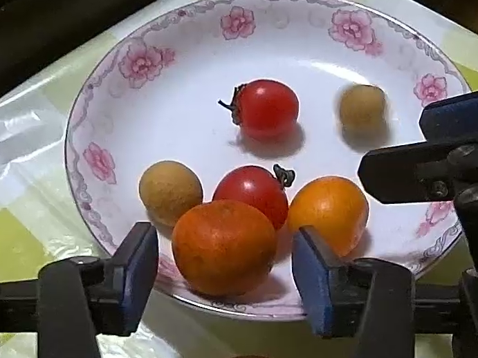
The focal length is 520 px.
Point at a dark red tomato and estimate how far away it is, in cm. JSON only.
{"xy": [263, 108], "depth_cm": 22.7}
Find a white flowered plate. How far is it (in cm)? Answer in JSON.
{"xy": [149, 106], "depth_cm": 25.2}
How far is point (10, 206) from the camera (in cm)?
22.7
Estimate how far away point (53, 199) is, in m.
0.230
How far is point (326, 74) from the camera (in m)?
0.265
